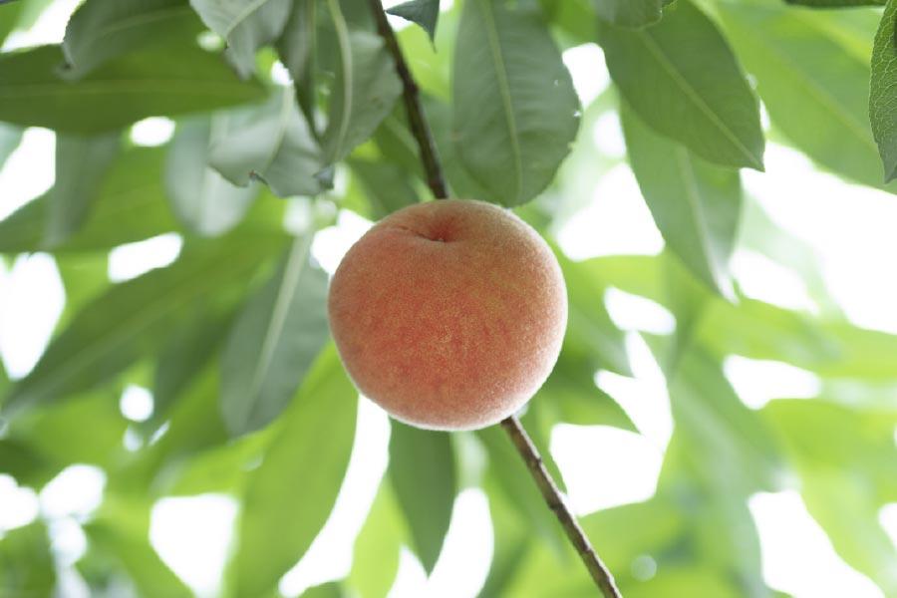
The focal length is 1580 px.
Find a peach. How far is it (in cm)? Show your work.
Position in the image: (449, 313)
Edge pixels: (332, 331), (565, 295)
Size in the image = sqrt((565 - 332)^2 + (331 - 295)^2) = 236 px
Actual size ≈ 7.0 cm
Distance = focal length * actual size / size in the image = 1580 * 7.0 / 236 = 46.9 cm
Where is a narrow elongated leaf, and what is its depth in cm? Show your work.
Position in the image: (273, 342)
Edge pixels: (235, 434), (311, 236)
Size in the image = sqrt((311 - 235)^2 + (434 - 236)^2) = 212 px
Actual size ≈ 8.2 cm
Distance = focal length * actual size / size in the image = 1580 * 8.2 / 212 = 61.1 cm
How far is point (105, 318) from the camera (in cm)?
66.9
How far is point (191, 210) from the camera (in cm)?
64.1
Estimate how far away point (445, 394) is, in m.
0.467
